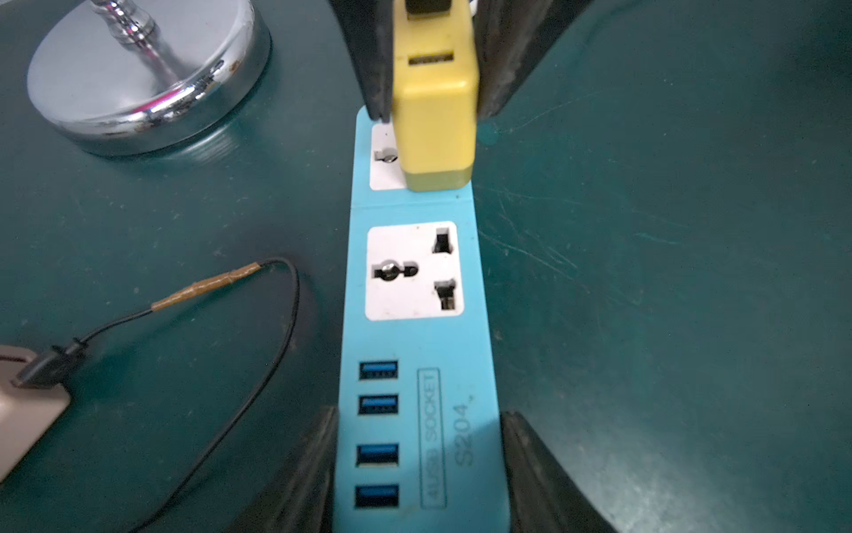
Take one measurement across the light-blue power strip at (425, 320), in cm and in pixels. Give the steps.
Physical span ≈ 4.3 cm
Opposite edges: (344, 320), (487, 320)
Span in pixels = 487 − 344 = 143 px
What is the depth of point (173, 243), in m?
0.152
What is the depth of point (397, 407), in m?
0.080
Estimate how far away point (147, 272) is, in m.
0.147
